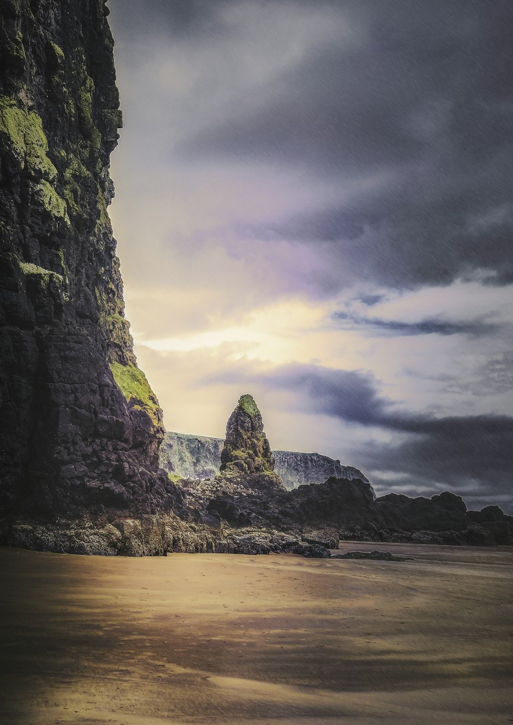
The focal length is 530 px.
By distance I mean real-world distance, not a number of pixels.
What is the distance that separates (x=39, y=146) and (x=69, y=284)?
22.0ft

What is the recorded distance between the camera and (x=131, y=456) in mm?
27952

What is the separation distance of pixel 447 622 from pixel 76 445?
60.5ft

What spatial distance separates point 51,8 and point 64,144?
710cm

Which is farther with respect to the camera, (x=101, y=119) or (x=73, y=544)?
(x=101, y=119)

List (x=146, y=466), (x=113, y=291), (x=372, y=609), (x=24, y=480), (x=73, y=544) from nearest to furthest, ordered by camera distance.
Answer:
(x=372, y=609) → (x=73, y=544) → (x=24, y=480) → (x=146, y=466) → (x=113, y=291)

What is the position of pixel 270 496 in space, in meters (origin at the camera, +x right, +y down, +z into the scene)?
(1.80, 17.17, 67.75)

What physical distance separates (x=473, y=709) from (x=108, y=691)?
3841 mm

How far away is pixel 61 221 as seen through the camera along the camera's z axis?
2680cm

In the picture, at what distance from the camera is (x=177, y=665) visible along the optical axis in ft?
21.5

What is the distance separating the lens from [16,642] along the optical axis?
692cm

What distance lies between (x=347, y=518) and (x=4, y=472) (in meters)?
50.8

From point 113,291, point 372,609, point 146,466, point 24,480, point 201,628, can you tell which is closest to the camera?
point 201,628

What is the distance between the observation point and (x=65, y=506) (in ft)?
75.4

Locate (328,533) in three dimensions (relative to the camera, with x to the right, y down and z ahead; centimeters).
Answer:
(568, 1346, 4177)

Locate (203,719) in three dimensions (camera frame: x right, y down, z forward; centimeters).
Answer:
(-50, 332, 490)

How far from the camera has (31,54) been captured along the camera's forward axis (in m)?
28.4

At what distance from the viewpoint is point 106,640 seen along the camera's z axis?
24.5 feet

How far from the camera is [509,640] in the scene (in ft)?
29.4

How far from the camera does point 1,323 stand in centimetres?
2171

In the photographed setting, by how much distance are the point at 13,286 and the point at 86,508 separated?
10172 millimetres

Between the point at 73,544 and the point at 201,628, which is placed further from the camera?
the point at 73,544

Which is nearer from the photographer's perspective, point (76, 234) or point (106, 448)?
point (106, 448)
